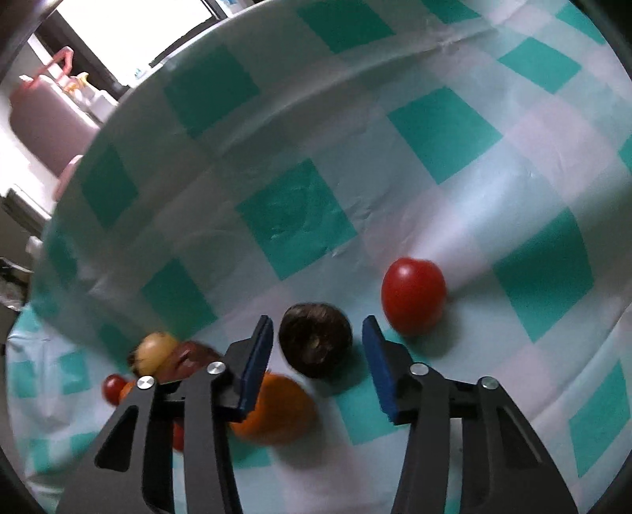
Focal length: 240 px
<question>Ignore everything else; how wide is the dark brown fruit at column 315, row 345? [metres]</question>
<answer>approx. 0.039 metres</answer>
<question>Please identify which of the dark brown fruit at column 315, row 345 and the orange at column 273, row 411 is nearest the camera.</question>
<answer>the orange</answer>
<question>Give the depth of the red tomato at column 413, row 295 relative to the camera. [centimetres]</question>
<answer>approx. 10.3 centimetres</answer>
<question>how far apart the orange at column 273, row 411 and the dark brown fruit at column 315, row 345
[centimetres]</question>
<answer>approx. 4.0 centimetres</answer>
